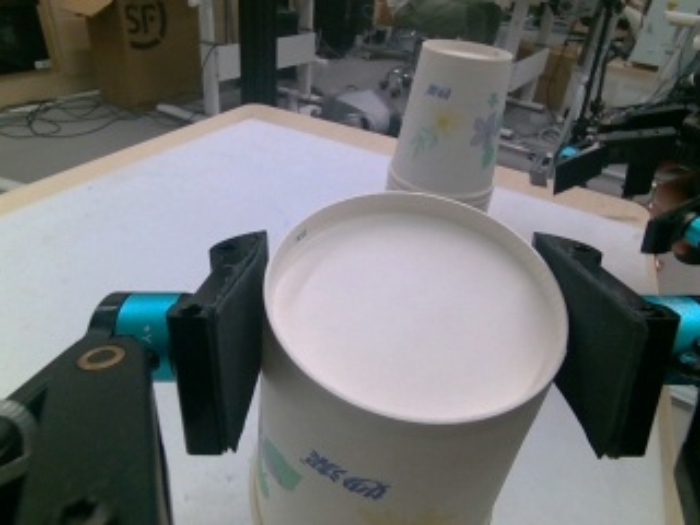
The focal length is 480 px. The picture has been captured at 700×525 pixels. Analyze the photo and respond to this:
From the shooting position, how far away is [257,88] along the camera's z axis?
141.8 centimetres

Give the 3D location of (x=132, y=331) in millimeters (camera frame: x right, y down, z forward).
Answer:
(-36, 11, 79)

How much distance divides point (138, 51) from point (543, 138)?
2.136 meters

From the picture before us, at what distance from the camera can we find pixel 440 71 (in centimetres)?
26.5

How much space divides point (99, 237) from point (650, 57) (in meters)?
5.224

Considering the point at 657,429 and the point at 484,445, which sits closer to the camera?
the point at 484,445

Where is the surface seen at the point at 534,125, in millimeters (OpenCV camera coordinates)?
(1105, -818, 2814)

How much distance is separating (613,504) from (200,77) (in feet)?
9.042

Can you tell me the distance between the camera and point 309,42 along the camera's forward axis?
260.8 cm

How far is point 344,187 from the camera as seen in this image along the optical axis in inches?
19.87

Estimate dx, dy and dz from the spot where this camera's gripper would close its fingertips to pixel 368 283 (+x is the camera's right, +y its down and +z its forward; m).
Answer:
(-0.008, -0.003, -0.026)

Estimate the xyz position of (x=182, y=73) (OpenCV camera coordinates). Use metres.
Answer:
(-0.875, -0.990, 2.485)

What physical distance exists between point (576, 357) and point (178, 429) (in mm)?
220

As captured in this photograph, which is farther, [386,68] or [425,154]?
[386,68]

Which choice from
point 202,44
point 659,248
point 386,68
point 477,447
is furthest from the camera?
point 386,68

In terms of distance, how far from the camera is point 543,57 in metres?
2.898

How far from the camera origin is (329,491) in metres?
0.080

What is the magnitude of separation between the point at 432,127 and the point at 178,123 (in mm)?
2292

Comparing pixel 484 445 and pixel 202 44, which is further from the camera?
pixel 202 44

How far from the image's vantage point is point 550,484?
0.242 m

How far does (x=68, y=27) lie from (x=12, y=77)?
382 millimetres

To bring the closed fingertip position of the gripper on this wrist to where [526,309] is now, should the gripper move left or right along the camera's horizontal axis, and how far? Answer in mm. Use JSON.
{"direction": "right", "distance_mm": 20}

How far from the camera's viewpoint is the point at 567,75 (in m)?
3.002

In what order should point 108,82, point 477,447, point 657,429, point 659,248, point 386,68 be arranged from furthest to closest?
1. point 386,68
2. point 108,82
3. point 657,429
4. point 659,248
5. point 477,447

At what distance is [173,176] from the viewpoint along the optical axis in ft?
1.601

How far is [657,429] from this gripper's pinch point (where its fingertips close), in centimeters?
25.6

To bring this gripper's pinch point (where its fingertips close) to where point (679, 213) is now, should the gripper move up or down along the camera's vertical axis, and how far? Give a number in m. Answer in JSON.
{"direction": "up", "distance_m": 0.034}
